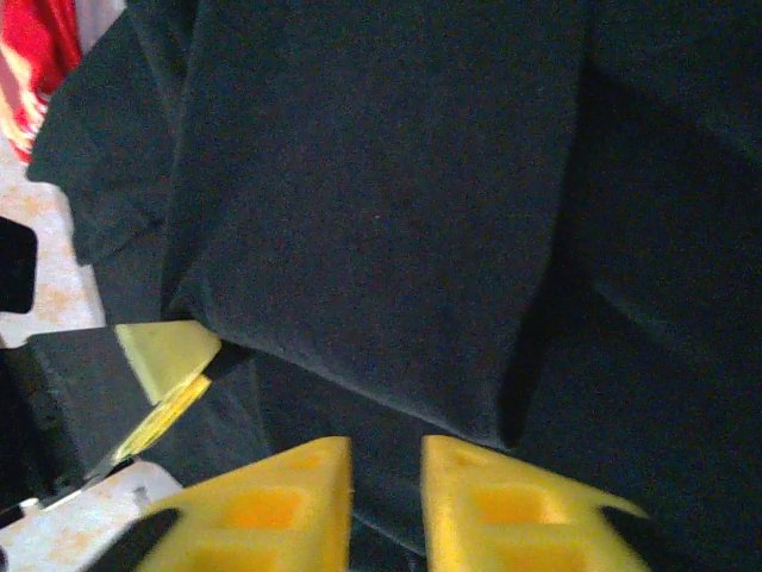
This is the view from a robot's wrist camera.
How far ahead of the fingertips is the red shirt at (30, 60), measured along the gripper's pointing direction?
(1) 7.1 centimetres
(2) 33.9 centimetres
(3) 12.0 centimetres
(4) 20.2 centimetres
2
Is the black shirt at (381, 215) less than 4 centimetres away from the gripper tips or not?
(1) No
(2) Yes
1
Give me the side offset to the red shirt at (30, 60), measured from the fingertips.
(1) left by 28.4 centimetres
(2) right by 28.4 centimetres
1
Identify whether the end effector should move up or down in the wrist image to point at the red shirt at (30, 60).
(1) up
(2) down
1
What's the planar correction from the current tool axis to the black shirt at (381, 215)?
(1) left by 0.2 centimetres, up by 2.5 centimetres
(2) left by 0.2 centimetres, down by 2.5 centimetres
1
